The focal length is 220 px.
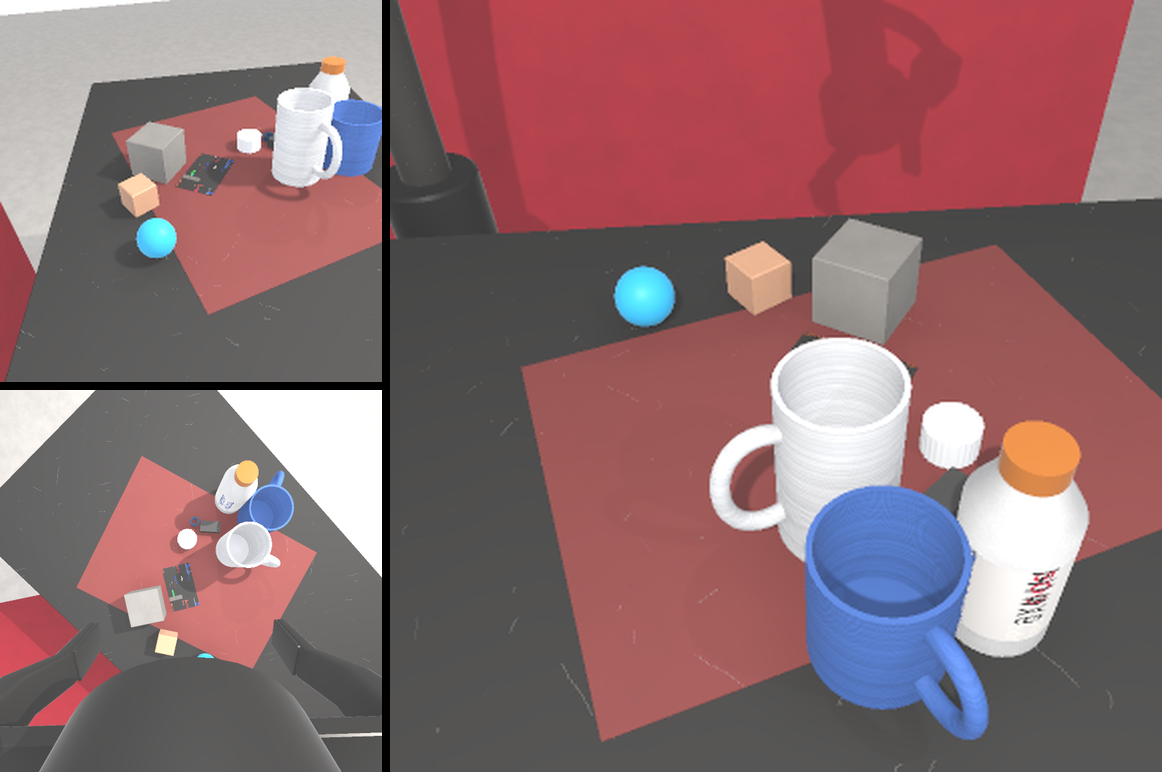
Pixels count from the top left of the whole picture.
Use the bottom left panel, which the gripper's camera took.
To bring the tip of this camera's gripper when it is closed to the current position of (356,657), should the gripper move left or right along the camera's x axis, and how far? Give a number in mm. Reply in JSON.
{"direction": "right", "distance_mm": 340}

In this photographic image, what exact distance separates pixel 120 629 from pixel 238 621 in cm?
23.3

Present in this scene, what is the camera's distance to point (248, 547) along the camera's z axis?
0.41m

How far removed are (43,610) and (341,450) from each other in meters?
1.63

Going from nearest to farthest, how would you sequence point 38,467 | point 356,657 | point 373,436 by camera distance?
1. point 38,467
2. point 356,657
3. point 373,436

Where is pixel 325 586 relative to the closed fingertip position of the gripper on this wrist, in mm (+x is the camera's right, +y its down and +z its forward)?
(269, -20, 304)

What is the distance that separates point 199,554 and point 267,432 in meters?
1.07

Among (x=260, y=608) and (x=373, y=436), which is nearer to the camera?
(x=260, y=608)

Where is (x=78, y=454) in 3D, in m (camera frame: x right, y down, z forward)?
(-0.207, -0.232, 0.397)

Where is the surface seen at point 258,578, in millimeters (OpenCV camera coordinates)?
(133, -6, 424)

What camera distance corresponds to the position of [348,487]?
1.16 meters

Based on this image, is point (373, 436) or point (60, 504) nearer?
point (60, 504)

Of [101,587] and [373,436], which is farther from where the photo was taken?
[373,436]

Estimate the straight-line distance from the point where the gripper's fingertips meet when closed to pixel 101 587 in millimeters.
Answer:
336

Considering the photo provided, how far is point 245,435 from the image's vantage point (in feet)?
1.33

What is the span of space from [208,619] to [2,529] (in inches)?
16.56

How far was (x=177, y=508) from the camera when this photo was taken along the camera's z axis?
41.0cm

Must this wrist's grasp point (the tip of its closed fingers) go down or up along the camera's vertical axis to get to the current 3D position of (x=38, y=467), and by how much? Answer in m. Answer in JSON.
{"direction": "up", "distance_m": 0.238}

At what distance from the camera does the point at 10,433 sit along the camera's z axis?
108.2cm

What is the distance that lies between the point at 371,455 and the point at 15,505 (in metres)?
1.57

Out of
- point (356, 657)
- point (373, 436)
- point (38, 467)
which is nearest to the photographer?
point (38, 467)

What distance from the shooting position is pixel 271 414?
43.91 inches

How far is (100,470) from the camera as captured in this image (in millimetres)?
401

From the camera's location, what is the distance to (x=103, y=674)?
0.88 meters

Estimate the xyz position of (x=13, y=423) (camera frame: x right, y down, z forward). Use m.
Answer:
(-0.883, -0.781, 1.079)

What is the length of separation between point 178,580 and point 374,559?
50.87 inches

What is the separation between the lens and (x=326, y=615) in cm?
43.5
